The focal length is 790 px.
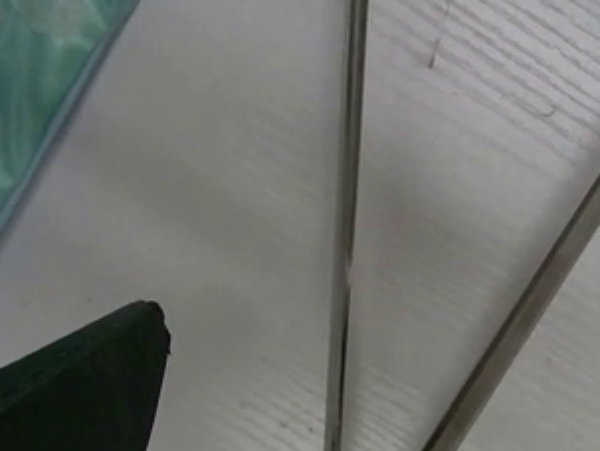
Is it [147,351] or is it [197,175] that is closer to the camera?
[147,351]

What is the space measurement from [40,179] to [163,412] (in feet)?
0.262

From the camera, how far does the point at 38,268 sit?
0.820 feet

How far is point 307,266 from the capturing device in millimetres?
237

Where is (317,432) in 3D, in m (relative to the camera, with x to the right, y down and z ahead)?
(0.006, 0.064, 0.244)

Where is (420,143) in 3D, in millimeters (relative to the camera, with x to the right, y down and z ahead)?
(35, -24, 227)

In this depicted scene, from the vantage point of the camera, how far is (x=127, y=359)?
13.8cm

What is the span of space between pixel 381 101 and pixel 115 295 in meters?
0.099

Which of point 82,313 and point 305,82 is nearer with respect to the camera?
point 305,82

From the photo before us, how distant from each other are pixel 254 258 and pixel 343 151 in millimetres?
42

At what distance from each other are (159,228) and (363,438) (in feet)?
0.292

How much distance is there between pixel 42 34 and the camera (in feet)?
0.769

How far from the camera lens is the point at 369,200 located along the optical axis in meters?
0.231

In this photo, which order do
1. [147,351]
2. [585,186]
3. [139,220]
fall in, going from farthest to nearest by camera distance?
1. [139,220]
2. [585,186]
3. [147,351]

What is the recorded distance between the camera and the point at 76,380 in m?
0.119

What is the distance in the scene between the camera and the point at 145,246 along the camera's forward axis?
0.244 metres

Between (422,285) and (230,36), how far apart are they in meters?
0.092

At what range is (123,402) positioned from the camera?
0.446ft

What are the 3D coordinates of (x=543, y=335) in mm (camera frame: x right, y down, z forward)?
(73, 33, 229)

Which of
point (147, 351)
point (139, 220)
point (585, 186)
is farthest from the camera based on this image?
point (139, 220)

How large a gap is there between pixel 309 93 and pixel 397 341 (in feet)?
0.256

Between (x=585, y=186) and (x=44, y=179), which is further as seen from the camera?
(x=44, y=179)

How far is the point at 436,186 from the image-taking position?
22.8 centimetres
